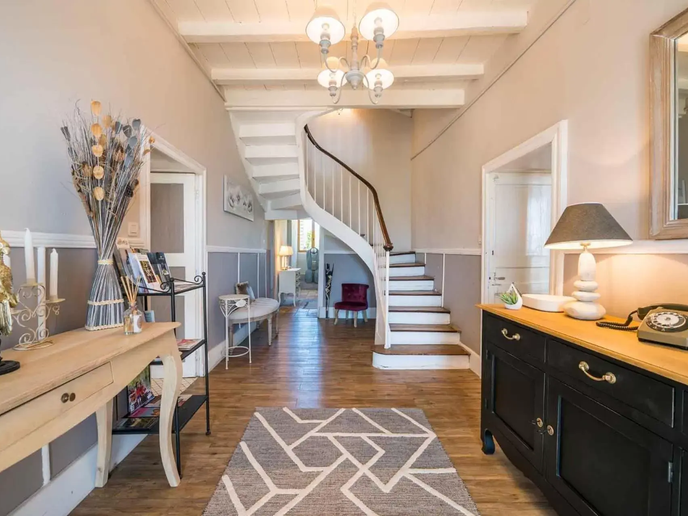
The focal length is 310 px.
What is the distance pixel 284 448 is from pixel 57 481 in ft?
3.75

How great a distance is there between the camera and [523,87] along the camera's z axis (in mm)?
2565

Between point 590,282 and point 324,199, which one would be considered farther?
point 324,199

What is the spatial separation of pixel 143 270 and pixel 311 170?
4.22 meters

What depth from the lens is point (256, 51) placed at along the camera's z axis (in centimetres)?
290

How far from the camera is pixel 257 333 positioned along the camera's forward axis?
489 centimetres

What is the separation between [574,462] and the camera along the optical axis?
4.34 ft

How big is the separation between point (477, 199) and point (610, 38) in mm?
1645

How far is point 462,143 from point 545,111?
54.8 inches

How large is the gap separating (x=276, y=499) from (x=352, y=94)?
3593 mm

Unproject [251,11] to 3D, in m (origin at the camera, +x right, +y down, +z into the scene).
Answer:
(-0.72, -1.90, 2.40)

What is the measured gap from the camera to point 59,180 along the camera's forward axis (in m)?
1.49

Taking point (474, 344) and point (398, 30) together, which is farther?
point (474, 344)

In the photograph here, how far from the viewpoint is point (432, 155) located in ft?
15.5

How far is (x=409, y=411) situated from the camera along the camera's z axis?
2.54 metres

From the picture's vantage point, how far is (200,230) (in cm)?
307

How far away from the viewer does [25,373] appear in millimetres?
898

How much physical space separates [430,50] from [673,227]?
95.4 inches

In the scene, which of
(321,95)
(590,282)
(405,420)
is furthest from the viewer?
(321,95)

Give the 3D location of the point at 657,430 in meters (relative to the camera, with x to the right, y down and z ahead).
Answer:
(0.96, 0.53, 0.99)

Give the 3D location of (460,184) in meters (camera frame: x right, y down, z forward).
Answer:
(1.36, -0.86, 3.71)

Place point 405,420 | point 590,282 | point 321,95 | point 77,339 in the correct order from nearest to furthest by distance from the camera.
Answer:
point 77,339 < point 590,282 < point 405,420 < point 321,95
